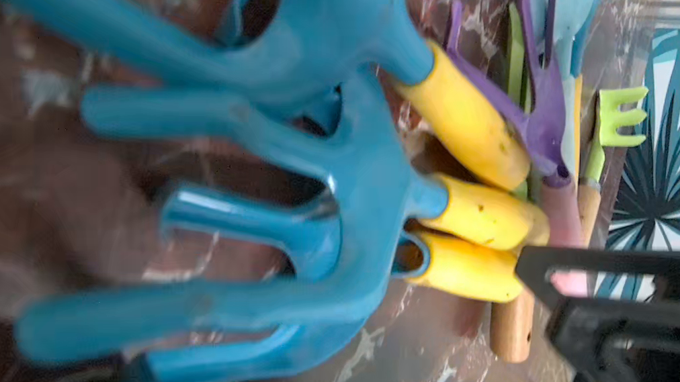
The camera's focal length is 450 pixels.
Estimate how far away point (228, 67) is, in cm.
8.5
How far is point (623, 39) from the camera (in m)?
0.45
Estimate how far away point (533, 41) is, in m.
0.20
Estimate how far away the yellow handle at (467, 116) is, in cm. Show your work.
True size ≈ 2.1 cm
Edges: (441, 140), (487, 100)
Apparent size = √((487 − 441)² + (140 − 100)²) = 61 px
Depth = focal length × true size ÷ apparent size = 450 × 2.1 ÷ 61 = 15.5 cm
